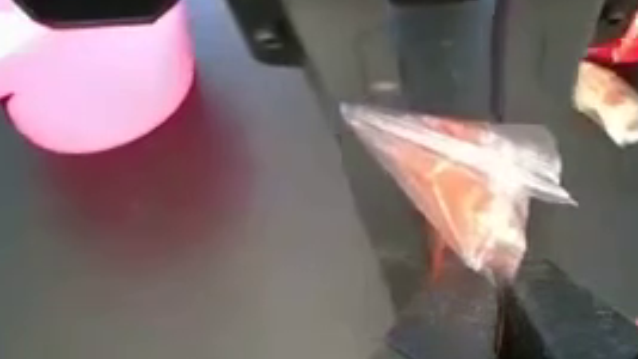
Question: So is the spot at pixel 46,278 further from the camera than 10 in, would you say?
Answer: yes

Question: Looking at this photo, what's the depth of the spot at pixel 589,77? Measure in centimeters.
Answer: 43.1 cm.

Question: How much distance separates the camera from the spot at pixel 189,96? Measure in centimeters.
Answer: It's 47.6 cm away.

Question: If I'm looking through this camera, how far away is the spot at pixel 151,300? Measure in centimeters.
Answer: About 39.1 cm.

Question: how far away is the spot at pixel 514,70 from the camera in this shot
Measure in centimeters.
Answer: That's 14.0 cm.

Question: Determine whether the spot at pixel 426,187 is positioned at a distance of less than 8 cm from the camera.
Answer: no

